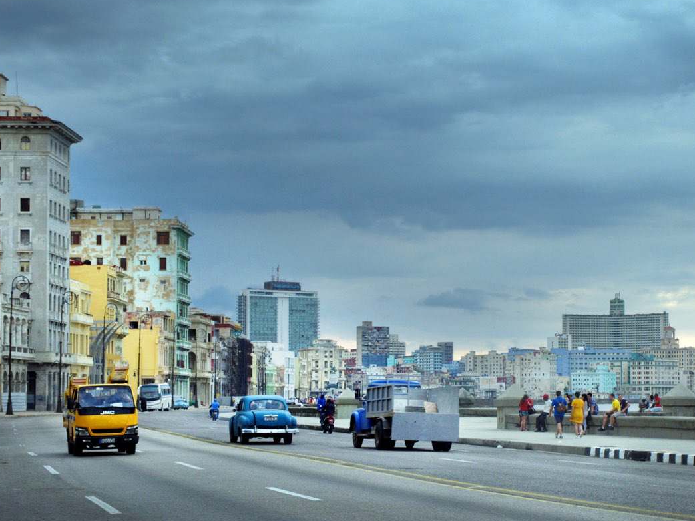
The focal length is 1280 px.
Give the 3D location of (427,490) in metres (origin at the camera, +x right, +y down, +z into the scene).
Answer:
(1.31, 3.74, 20.76)

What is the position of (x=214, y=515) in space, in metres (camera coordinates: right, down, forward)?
(-1.75, 3.34, 16.71)

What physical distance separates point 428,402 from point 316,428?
28012mm

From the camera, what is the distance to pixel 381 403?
127ft

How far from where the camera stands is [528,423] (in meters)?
53.3

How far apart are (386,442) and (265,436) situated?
475cm

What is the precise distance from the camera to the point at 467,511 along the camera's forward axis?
55.6 feet

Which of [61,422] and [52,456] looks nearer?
[52,456]

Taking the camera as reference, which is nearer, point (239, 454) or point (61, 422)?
point (239, 454)

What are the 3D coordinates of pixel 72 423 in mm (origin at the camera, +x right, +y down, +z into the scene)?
(-7277, 4313, 33826)

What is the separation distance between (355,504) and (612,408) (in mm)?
31861

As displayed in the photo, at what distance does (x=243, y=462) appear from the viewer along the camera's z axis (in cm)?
2944

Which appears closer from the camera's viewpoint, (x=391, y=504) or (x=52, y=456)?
(x=391, y=504)

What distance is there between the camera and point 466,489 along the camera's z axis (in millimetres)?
20795

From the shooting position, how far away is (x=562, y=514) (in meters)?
16.4

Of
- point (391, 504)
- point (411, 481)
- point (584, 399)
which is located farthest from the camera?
point (584, 399)

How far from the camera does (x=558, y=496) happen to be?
19.5 metres

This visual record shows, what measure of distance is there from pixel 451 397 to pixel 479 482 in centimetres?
1584

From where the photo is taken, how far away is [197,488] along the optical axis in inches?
846

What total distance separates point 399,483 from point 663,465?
10.5 metres

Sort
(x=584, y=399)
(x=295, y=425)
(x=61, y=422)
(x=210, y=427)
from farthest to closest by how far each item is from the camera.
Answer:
(x=61, y=422) > (x=210, y=427) > (x=584, y=399) > (x=295, y=425)

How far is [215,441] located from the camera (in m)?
44.0

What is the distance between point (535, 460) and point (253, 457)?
706 cm
